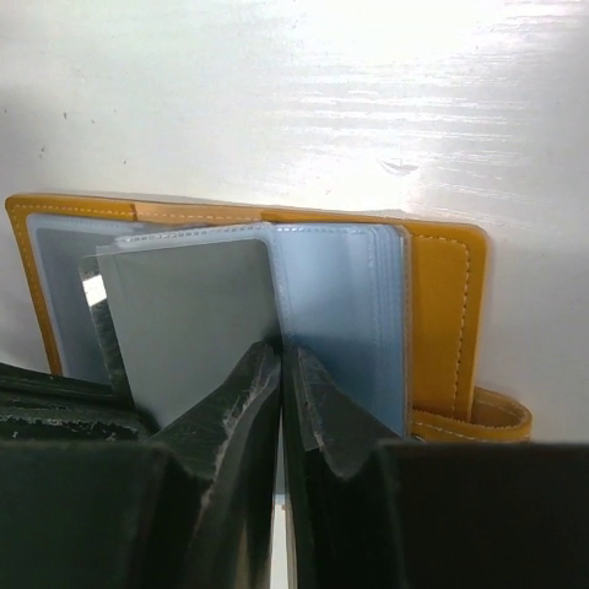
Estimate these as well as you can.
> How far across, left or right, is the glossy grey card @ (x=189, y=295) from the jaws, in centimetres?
Maybe 2.7 centimetres left.
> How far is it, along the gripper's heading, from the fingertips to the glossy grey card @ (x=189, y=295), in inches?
0.6 inches.
